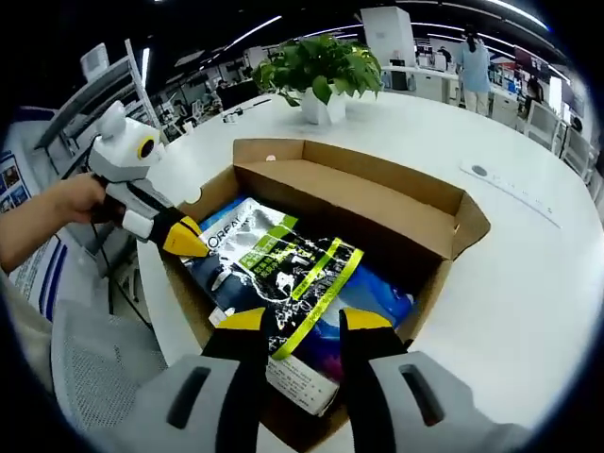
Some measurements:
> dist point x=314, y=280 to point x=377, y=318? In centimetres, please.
Around 7.1 centimetres, point to point.
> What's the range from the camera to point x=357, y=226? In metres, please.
Roughly 0.163 metres from the viewpoint.
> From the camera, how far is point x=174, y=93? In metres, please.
About 4.311 metres from the camera.
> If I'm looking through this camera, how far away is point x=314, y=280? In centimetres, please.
Close to 15.4 centimetres.
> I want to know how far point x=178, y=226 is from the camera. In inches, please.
Point x=178, y=226 sits about 6.7 inches away.
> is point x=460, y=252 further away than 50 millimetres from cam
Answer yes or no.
Yes.
